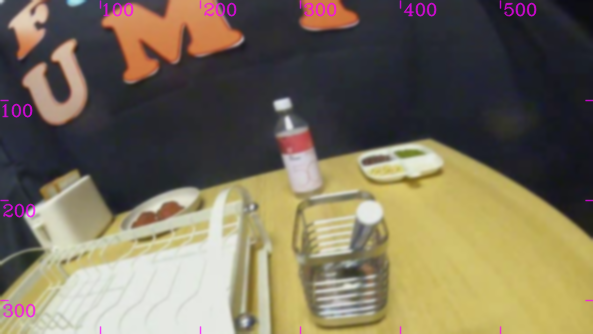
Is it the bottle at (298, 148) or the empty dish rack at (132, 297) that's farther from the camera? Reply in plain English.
Between the bottle at (298, 148) and the empty dish rack at (132, 297), the object deeper in the scene is the bottle.

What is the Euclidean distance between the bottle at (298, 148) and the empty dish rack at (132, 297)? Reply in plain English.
The straight-line distance between the bottle at (298, 148) and the empty dish rack at (132, 297) is 355 mm.

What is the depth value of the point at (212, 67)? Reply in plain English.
The estimated depth of the point at (212, 67) from the camera is 666 mm.

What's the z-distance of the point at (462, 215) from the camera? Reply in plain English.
The range from the camera to the point at (462, 215) is 348 mm.

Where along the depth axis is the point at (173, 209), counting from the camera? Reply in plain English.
Relative to the camera, the point at (173, 209) sits at a depth of 571 mm.

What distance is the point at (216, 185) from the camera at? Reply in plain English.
The point at (216, 185) has a depth from the camera of 766 mm.

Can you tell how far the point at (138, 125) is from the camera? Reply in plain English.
Along the camera's viewing axis, the point at (138, 125) is 702 mm out.

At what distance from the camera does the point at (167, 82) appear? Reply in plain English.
The camera sees the point at (167, 82) at a depth of 671 mm.

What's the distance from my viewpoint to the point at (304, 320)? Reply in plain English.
Seen from the camera, the point at (304, 320) lies at a depth of 238 mm.

